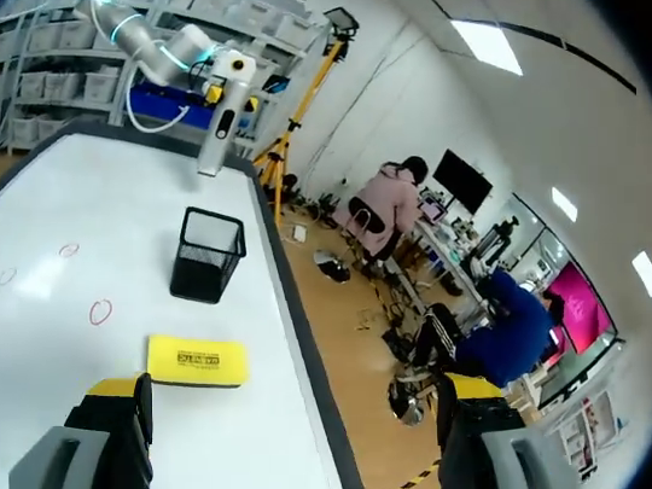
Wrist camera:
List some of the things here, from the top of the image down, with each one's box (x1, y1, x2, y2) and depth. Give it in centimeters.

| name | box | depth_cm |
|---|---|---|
| yellow tripod | [254, 35, 350, 226] | 177.8 |
| black monitor | [433, 150, 491, 215] | 198.0 |
| black chair | [314, 197, 385, 283] | 168.6 |
| black mesh pen holder | [170, 208, 246, 304] | 33.0 |
| yellow whiteboard eraser | [147, 336, 249, 388] | 22.7 |

